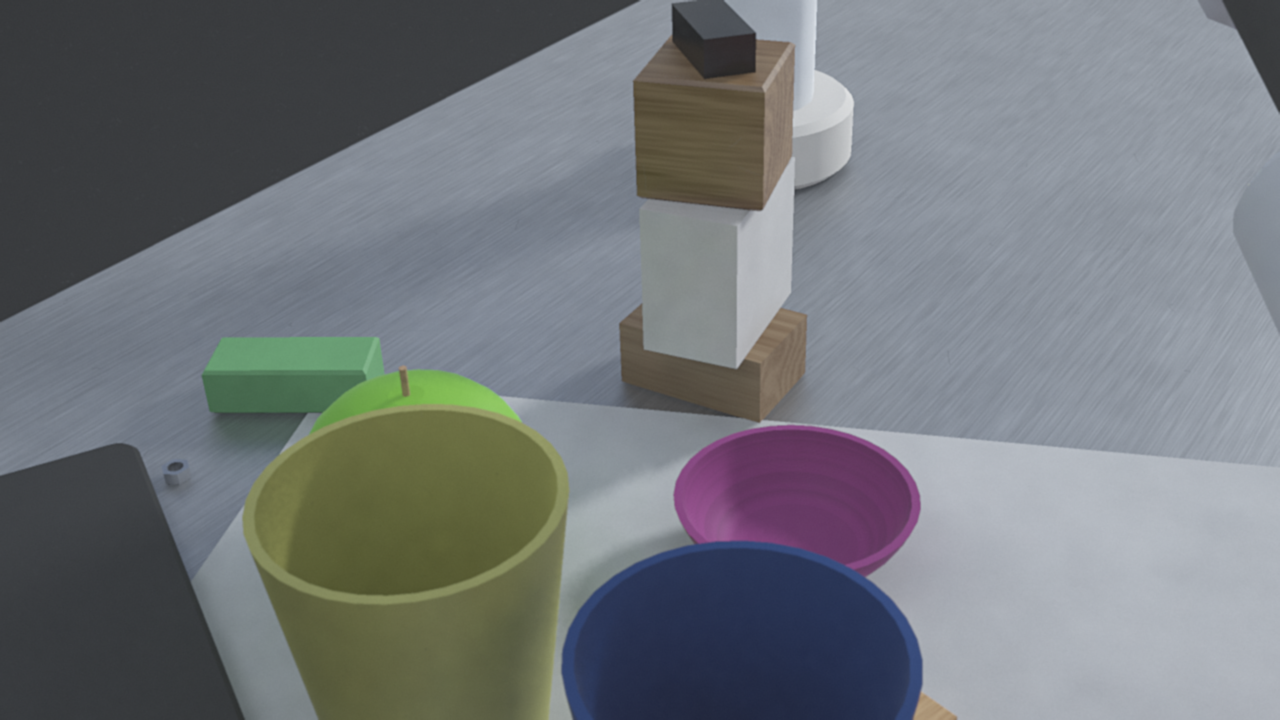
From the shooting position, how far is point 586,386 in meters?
0.605

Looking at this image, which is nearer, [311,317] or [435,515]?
[435,515]

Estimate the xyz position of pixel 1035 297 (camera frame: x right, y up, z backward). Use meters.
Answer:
(0.177, 0.028, -0.655)

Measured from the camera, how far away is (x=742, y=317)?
1.817ft

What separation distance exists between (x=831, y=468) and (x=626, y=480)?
0.253ft

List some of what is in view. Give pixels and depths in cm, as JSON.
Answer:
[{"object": "block", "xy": [287, 372], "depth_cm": 58.2}]

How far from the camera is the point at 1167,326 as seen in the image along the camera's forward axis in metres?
0.631

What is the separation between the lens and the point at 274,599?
0.367 meters

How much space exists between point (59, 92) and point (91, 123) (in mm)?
203

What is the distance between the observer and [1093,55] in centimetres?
90.0

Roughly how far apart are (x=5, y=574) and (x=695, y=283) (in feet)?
0.856

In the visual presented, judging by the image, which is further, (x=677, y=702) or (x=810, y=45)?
(x=810, y=45)

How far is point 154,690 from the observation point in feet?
1.465

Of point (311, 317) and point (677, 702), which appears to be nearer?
point (677, 702)

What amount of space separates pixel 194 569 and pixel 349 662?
0.566ft

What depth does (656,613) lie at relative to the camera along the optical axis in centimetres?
37.7

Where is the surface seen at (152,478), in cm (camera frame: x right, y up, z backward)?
(-18.6, -4.5, -56.0)

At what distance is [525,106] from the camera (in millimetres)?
859
